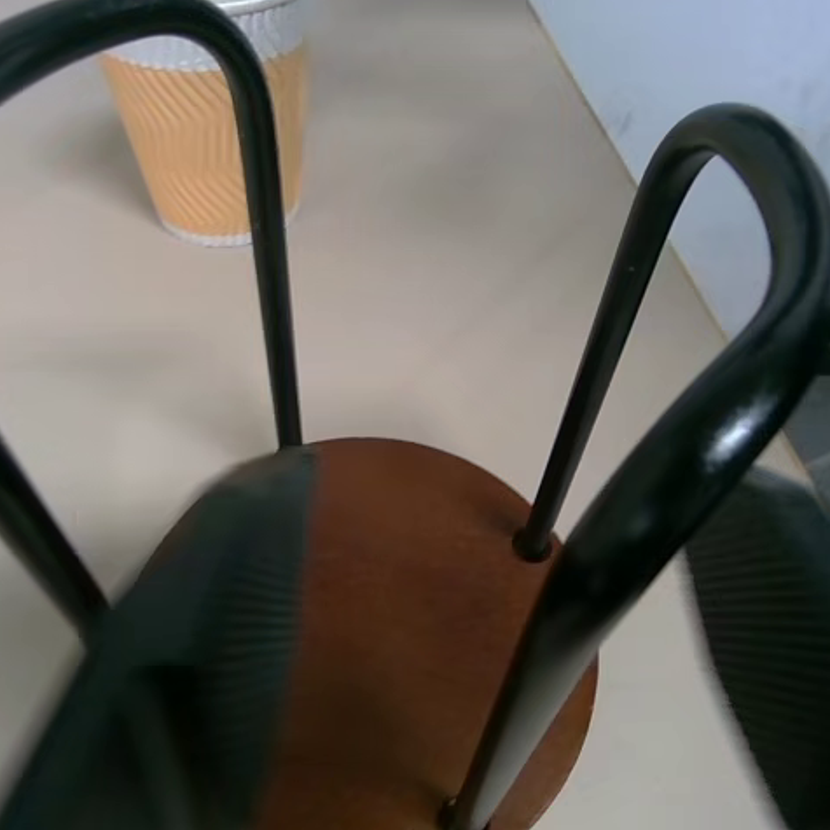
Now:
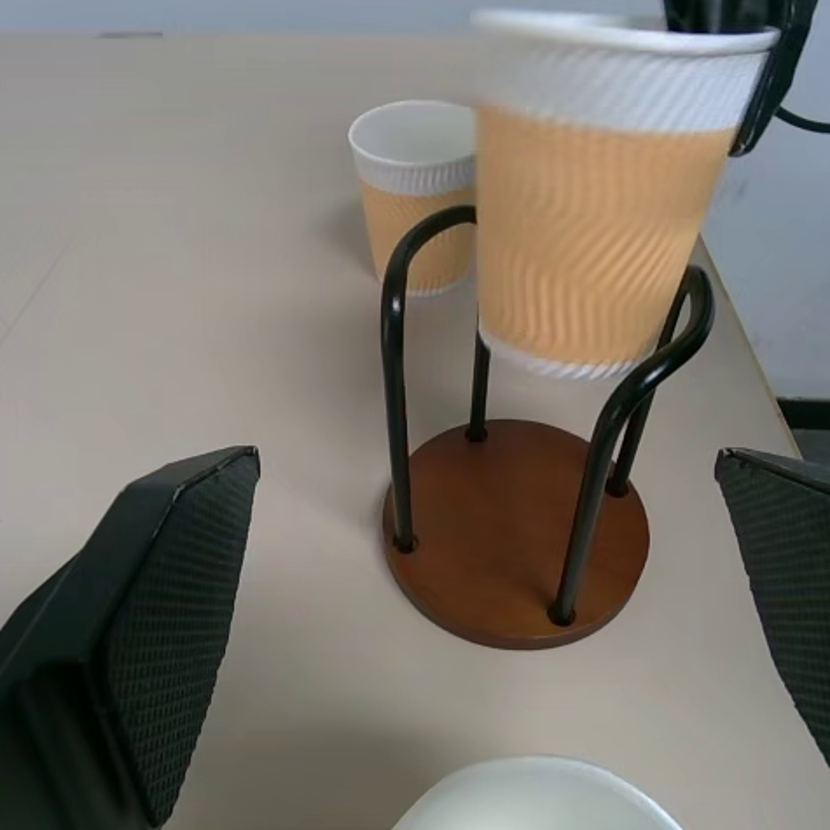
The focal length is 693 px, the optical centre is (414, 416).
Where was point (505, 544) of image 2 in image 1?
[353, 677]
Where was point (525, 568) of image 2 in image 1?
[388, 724]
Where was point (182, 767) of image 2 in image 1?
on the gripper
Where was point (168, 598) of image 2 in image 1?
on the gripper
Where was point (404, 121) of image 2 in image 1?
out of view
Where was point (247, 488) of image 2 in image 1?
on the gripper
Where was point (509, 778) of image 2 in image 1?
out of view
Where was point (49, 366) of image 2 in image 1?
out of view
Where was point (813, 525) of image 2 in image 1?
on the gripper
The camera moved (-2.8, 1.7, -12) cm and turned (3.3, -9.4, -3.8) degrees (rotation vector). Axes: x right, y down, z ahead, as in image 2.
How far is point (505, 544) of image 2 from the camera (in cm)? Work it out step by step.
Same point in image 1: (353, 677)
Lens distortion: small
Without the rotation = (353, 677) rotated by (-3.3, 9.4, 3.8) degrees = (448, 722)
Shift in y = 722 - 544 = 178 px
Pixels from centre = 722 - 416 = 306 px
Depth = (focal length * move down - pixels from centre * move ahead) / shift = (693 * 1.7 - 306 * (-12)) / 178 = (1178.1 - (-3672)) / 178 = 4850.1 / 178 = 27.2 cm
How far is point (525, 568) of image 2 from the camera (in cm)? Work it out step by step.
Same point in image 1: (388, 724)
Lens distortion: small
Without the rotation = (388, 724) rotated by (-3.3, 9.4, 3.8) degrees = (480, 776)
Shift in y = 776 - 568 = 208 px
Pixels from centre = 776 - 416 = 360 px
Depth = (focal length * move down - pixels from centre * move ahead) / shift = (693 * 1.7 - 360 * (-12)) / 208 = (1178.1 - (-4320)) / 208 = 5498.1 / 208 = 26.4 cm
